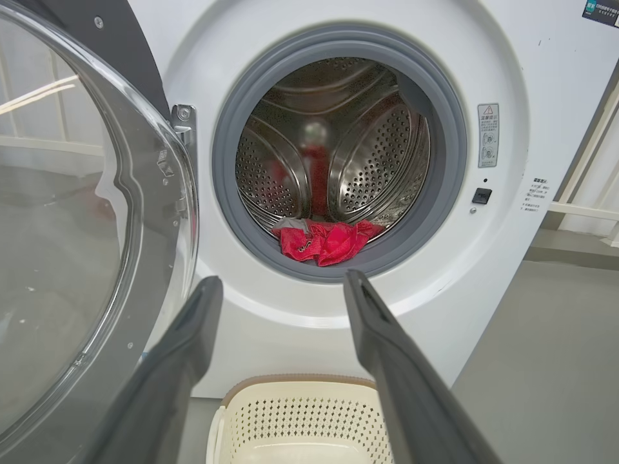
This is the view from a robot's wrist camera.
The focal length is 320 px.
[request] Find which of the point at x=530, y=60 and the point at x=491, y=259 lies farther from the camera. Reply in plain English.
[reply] The point at x=491, y=259 lies farther out.
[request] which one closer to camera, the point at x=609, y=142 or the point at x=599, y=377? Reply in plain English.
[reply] The point at x=599, y=377, I think.
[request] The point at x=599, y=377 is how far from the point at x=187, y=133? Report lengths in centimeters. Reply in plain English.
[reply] About 108.6cm apart.
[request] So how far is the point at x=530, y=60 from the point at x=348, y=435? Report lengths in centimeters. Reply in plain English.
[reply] Roughly 60.1cm in a straight line.
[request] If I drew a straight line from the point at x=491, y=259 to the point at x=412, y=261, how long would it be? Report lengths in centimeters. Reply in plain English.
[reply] About 10.9cm apart.
